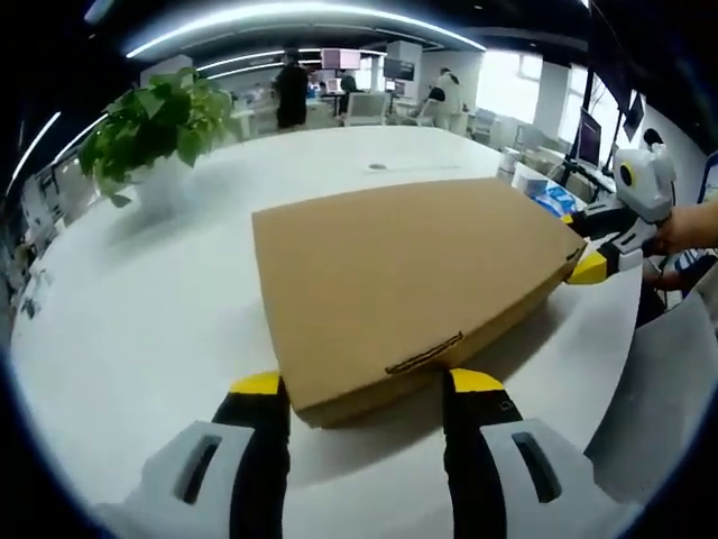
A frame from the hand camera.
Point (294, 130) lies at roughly 232.5 cm from the camera.
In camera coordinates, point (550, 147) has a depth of 301.5 cm.
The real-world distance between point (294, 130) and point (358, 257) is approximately 283.0 cm.
